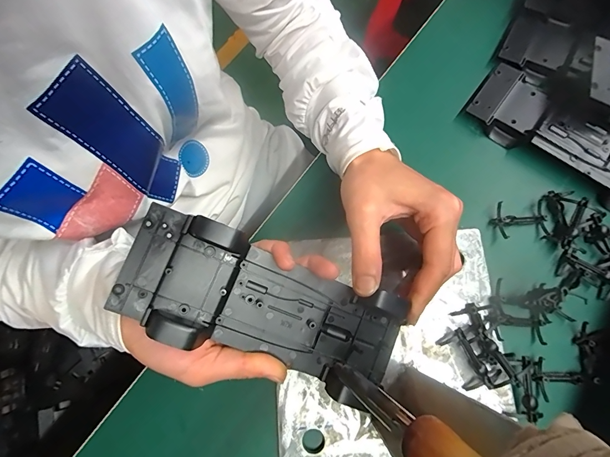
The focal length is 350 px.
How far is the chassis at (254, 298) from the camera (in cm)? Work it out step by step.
Edges: (127, 258), (389, 362)
Real size ≈ 18.6 cm
Apparent size = √((389 - 127)² + (362 - 258)²) = 282 px
Depth = focal length · real size / apparent size = 350 · 18.6 / 282 = 23.1 cm
